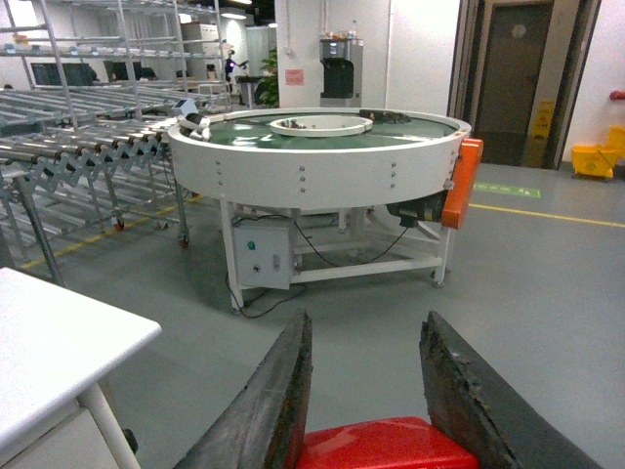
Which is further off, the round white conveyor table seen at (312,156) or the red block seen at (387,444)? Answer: The round white conveyor table, it's more distant.
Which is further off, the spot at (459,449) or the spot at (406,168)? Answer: The spot at (406,168), it's more distant.
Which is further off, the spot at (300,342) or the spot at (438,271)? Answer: The spot at (438,271), it's more distant.
